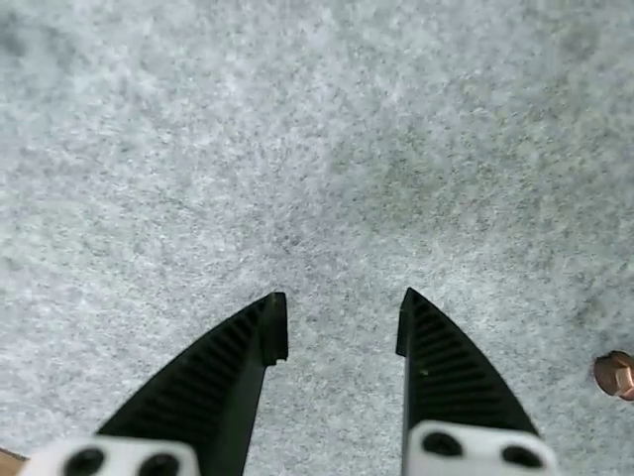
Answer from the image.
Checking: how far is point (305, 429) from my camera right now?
22.6 cm.
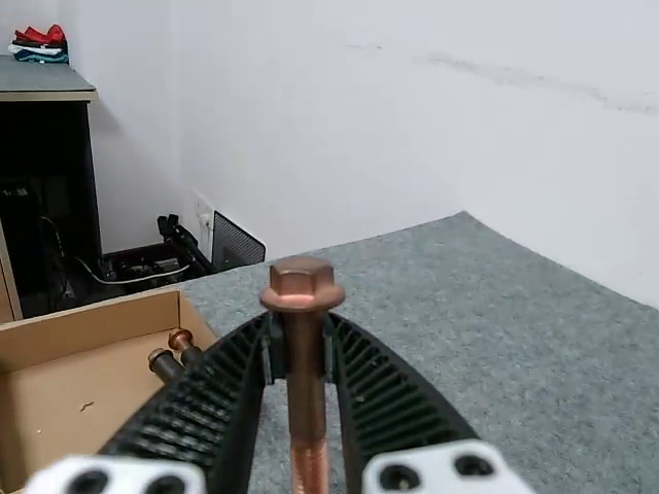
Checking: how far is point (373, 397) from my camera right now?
9.6 cm.
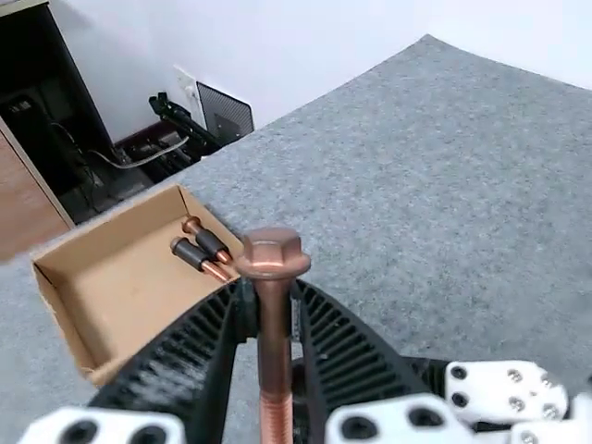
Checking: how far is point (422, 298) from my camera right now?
37.5 cm.
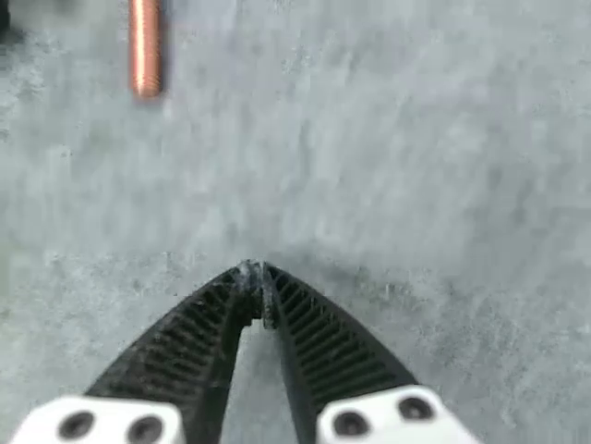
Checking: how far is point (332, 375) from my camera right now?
8.9 cm.
